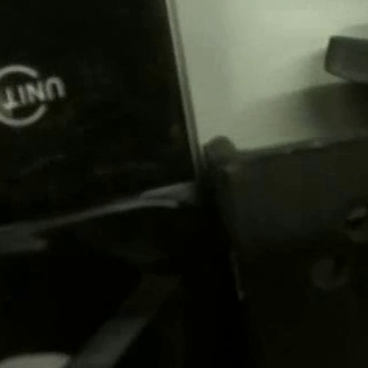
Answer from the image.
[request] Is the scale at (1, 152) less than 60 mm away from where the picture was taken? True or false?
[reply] false
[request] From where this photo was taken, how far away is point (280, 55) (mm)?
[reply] That's 176 mm.
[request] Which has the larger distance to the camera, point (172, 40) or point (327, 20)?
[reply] point (327, 20)
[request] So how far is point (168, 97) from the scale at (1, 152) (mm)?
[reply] Roughly 30 mm.
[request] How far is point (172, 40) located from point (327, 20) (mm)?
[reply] roughly 46 mm
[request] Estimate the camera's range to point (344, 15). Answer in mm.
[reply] About 175 mm from the camera.
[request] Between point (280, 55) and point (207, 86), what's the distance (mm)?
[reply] That's roughly 17 mm.
